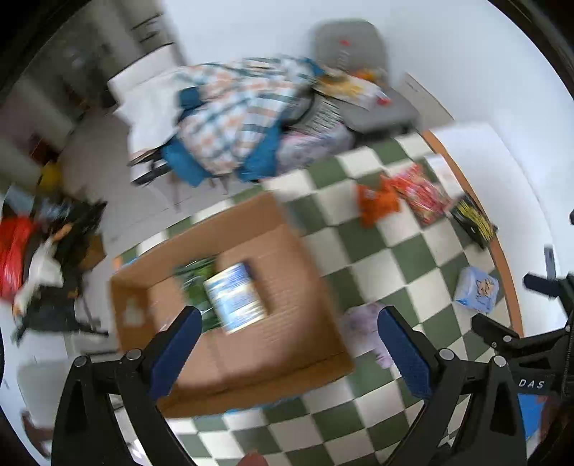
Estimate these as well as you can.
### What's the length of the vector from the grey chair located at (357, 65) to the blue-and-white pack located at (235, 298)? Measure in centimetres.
about 115.9 centimetres

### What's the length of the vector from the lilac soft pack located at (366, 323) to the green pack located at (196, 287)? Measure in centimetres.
about 26.6 centimetres

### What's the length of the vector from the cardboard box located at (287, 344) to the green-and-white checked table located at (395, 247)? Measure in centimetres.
about 24.6 centimetres

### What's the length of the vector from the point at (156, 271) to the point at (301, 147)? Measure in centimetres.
about 78.5 centimetres

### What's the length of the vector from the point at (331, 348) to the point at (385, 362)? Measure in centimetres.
about 9.6 centimetres

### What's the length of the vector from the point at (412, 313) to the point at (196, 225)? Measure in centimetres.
about 37.1 centimetres

